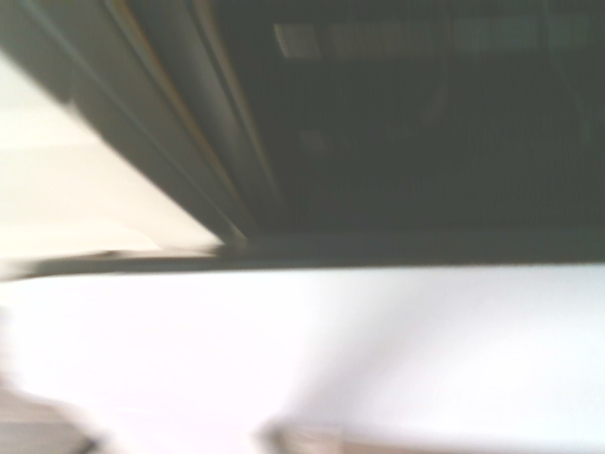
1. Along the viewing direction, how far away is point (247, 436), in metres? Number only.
0.794
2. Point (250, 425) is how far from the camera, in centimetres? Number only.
78.6
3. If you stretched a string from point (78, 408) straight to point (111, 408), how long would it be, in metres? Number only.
0.050
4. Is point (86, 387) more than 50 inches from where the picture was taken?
Nope
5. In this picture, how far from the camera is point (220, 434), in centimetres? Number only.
80.0
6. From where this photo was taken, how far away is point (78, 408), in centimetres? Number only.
82.7
